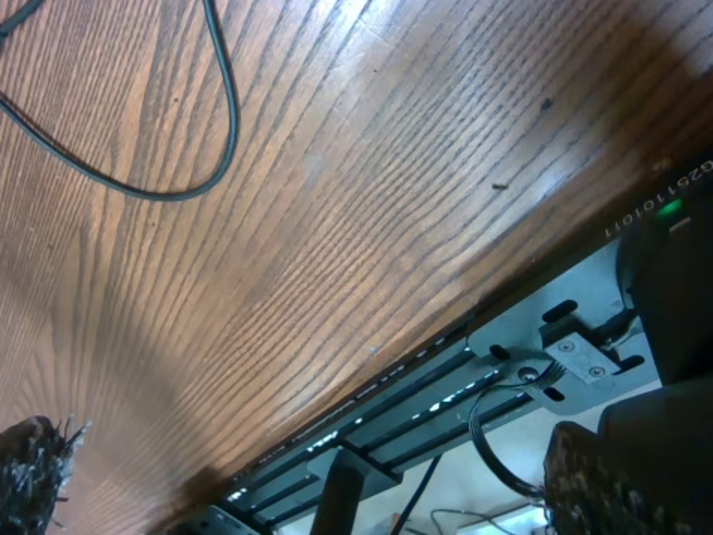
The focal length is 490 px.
### For this image, determine the depth of the point at (680, 234).
Maybe 172 millimeters.

### distance from camera to the point at (149, 189)?
Around 264 millimeters.

### What's the depth of the point at (565, 475) in this frame?
The depth is 93 millimeters.

### Please estimate how far the point at (149, 189) lies from the point at (105, 152).
Roughly 31 millimeters.

